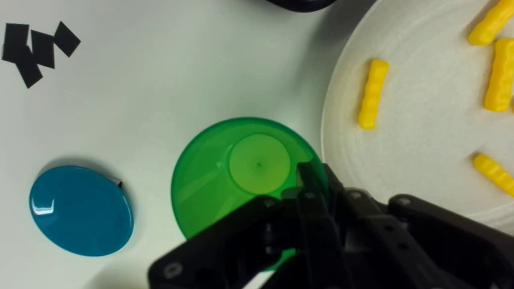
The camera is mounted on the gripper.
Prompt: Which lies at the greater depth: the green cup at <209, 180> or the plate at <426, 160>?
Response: the plate

